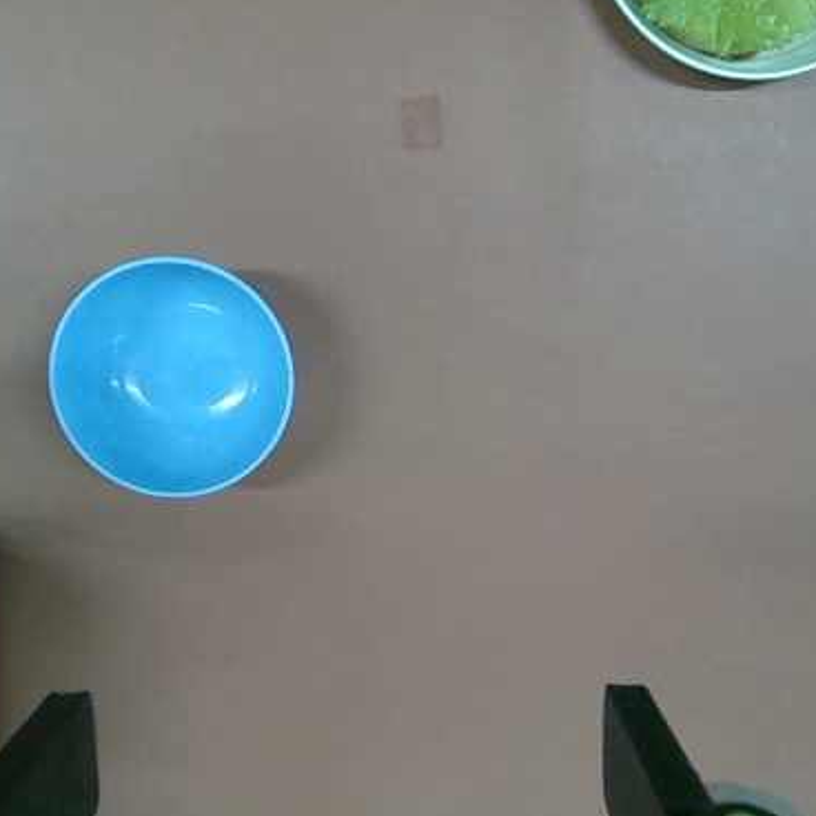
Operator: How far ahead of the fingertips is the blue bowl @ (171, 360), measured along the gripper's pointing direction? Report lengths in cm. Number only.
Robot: 36.0
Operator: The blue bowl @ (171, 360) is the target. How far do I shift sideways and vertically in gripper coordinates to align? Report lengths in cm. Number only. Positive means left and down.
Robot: (13.3, -4.3)
